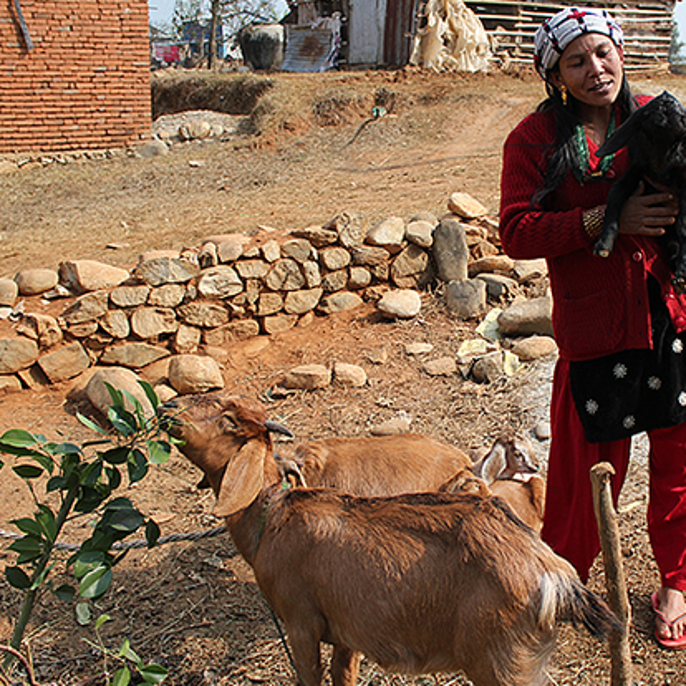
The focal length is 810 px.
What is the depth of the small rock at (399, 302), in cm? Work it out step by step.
Edge pixels: (376, 304), (422, 304)
Physical size ≈ 37.8 cm
Apparent size = 422 - 376 = 46 px
Depth = focal length × physical size / apparent size = 810 × 37.8 / 46 = 665.6 cm
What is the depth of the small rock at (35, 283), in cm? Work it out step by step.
Edge pixels: (16, 284), (58, 277)
Physical size ≈ 31.9 cm
Apparent size = √((58 - 16)² + (284 - 277)²) = 43 px
Depth = focal length × physical size / apparent size = 810 × 31.9 / 43 = 600.9 cm
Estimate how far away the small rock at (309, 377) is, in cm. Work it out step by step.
Edge pixels: (282, 381), (331, 376)
Physical size ≈ 34.6 cm
Apparent size = √((331 - 282)² + (381 - 376)²) = 49 px
Depth = focal length × physical size / apparent size = 810 × 34.6 / 49 = 572.0 cm
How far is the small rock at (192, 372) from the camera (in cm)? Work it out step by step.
Edge pixels: (167, 374), (223, 374)
Physical size ≈ 39.2 cm
Apparent size = 223 - 167 = 56 px
Depth = focal length × physical size / apparent size = 810 × 39.2 / 56 = 567.0 cm
